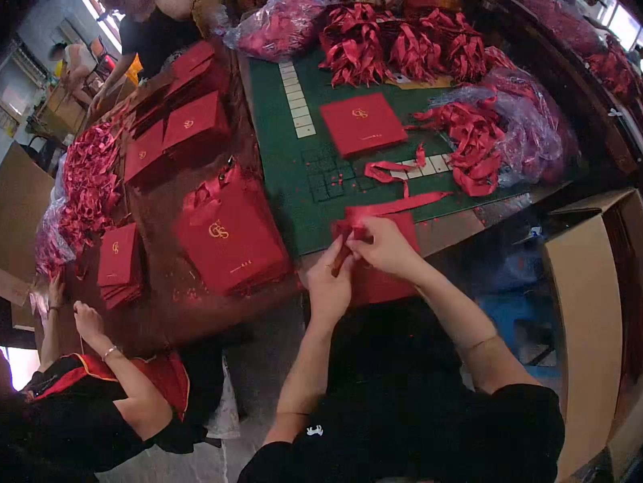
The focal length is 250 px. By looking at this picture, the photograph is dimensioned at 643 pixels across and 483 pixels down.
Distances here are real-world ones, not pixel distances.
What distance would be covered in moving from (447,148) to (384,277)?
0.302 meters

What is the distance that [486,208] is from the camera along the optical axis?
0.395 metres

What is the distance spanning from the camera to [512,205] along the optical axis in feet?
1.285

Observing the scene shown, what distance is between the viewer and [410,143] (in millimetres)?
440

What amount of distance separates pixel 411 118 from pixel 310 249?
34.8 cm

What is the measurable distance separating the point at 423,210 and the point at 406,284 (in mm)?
140

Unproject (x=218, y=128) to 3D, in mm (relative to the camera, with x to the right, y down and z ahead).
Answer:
(-246, -267, 507)

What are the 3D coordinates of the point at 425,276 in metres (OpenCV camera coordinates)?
(0.142, 0.047, 0.312)

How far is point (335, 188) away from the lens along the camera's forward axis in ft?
1.442

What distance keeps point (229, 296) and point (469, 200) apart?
487 millimetres

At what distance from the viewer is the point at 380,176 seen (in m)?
0.429

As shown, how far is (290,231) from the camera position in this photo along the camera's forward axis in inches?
17.08

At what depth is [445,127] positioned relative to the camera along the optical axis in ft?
1.447

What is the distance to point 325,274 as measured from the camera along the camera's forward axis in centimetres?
34.1

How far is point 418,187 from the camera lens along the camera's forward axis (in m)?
0.421

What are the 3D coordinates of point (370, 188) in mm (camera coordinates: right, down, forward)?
(88, -95, 433)
